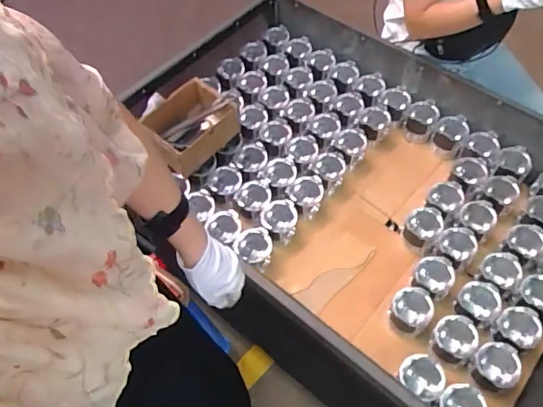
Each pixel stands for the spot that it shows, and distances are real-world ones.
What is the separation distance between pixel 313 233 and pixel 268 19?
0.663 m

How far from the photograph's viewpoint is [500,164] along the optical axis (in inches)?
45.57

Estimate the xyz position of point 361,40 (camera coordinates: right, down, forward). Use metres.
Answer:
(0.249, -0.451, 1.289)

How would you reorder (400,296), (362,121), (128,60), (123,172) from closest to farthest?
1. (123,172)
2. (400,296)
3. (362,121)
4. (128,60)

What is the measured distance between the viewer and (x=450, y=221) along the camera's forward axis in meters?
1.095

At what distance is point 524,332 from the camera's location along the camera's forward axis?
93.9cm

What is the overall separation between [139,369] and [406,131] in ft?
3.000

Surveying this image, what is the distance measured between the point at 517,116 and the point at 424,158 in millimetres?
239

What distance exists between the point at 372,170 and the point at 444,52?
0.354 m

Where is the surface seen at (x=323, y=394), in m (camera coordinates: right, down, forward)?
(0.131, 0.484, 1.179)

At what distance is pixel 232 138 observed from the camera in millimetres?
1165

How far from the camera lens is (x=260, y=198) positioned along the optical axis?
1094mm

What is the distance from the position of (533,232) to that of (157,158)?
874 millimetres

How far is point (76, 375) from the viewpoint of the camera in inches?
10.42

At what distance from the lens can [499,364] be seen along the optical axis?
902 millimetres

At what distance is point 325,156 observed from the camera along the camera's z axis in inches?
46.13

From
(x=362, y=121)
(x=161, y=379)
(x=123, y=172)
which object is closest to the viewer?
(x=123, y=172)

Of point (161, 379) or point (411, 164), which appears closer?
point (161, 379)

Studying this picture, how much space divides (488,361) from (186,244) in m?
0.657

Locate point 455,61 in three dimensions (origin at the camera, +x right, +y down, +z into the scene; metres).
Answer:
(0.499, -0.384, 1.258)

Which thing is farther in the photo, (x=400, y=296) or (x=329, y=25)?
(x=329, y=25)

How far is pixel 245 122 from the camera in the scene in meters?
1.215
